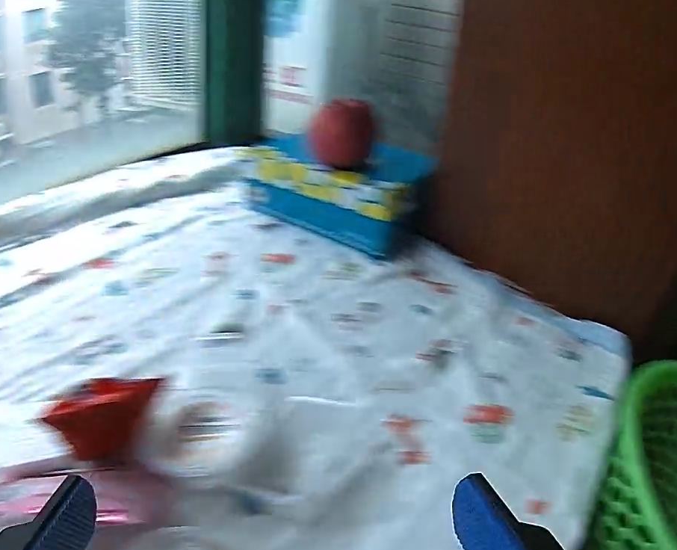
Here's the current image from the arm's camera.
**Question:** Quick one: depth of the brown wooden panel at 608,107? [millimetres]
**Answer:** 372

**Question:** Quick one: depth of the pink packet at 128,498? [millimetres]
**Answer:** 215

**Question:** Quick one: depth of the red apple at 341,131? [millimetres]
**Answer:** 509

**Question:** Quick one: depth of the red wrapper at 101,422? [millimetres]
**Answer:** 230

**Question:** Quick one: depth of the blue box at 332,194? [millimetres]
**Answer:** 522

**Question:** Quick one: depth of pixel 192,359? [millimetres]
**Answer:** 368

